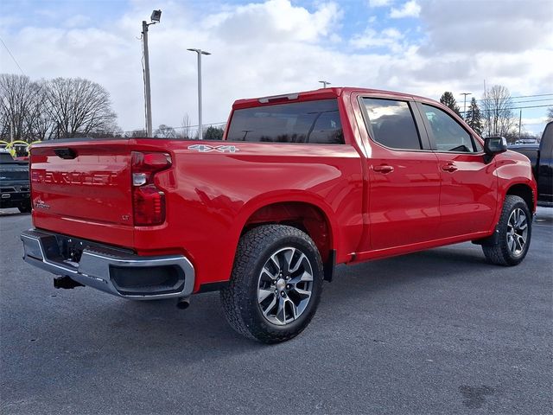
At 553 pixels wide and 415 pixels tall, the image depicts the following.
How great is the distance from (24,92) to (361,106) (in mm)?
80483

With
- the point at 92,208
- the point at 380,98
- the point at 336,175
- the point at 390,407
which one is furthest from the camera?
the point at 380,98

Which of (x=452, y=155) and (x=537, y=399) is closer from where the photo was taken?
(x=537, y=399)

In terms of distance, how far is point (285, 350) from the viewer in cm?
365

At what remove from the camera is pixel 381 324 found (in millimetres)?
4168

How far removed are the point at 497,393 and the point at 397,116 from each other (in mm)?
2708

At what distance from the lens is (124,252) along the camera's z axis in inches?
126

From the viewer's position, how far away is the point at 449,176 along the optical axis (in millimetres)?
5145

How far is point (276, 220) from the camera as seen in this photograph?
4012 millimetres

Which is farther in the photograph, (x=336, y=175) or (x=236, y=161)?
(x=336, y=175)

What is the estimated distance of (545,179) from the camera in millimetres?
9945

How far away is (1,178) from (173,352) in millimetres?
11470

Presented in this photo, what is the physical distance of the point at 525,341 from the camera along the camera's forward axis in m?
3.80

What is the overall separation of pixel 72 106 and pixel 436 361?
84598 millimetres

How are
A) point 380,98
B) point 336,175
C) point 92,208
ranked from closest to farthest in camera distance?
point 92,208, point 336,175, point 380,98

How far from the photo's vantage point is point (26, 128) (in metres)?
73.1

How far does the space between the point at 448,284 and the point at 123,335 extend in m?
3.36

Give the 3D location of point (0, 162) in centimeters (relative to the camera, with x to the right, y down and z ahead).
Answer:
(-704, -114, 1316)

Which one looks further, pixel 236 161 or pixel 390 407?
pixel 236 161

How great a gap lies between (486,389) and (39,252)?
3211mm

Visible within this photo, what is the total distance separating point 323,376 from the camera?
126 inches

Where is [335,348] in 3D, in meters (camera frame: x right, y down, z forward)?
(0.42, 1.00, 3.67)

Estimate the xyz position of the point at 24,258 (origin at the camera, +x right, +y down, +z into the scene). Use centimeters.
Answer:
(-201, 40, 411)
